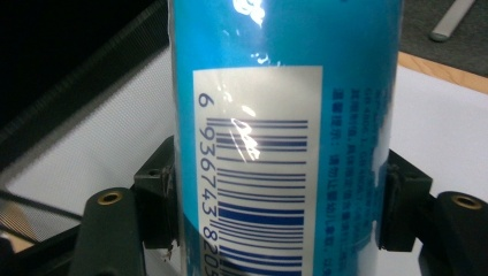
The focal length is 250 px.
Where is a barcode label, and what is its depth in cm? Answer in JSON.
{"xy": [258, 107], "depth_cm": 5.0}
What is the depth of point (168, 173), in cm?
7.1
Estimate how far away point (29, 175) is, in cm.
39.0
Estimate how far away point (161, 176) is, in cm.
6.8
